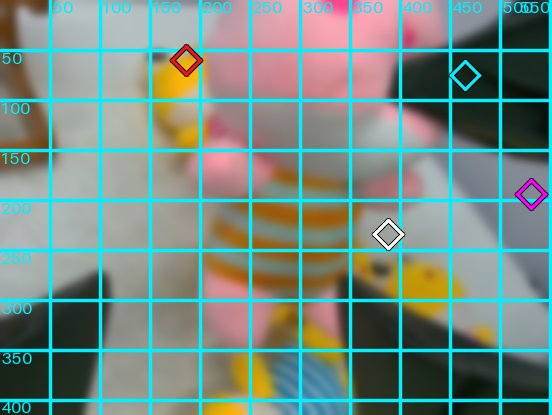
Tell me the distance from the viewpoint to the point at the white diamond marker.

61.1 centimetres

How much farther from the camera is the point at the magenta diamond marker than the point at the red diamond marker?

26.0 centimetres

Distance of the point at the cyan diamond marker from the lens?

20.5 centimetres

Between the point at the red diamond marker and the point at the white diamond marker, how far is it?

34.2 centimetres

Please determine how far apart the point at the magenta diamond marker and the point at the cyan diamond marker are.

63.5 centimetres

